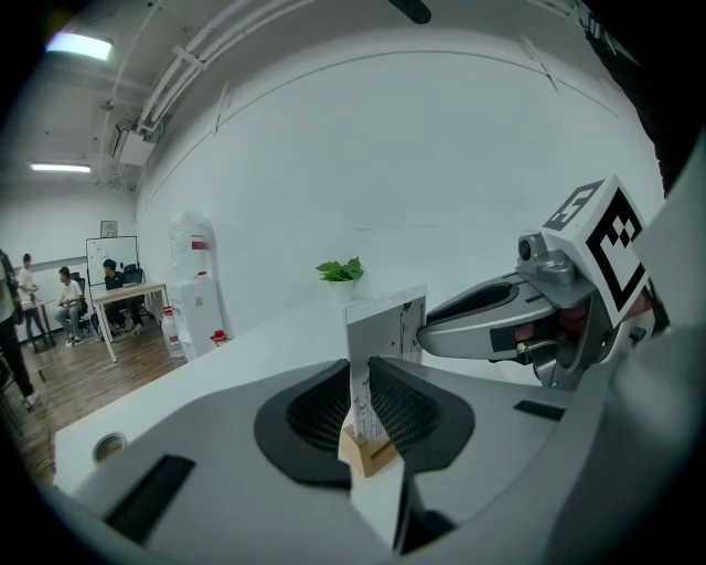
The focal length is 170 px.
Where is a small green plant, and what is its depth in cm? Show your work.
Pixel: (332, 272)
Opposite edges: (322, 273), (361, 267)
Apparent span = √((361 − 322)² + (273 − 267)²) = 39 px
Actual span ≈ 16.2 cm
Distance from the camera = focal length × actual span ÷ apparent span = 170 × 16.2 ÷ 39 = 70.6 cm
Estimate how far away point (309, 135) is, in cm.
65.6
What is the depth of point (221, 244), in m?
0.91
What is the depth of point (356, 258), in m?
0.70
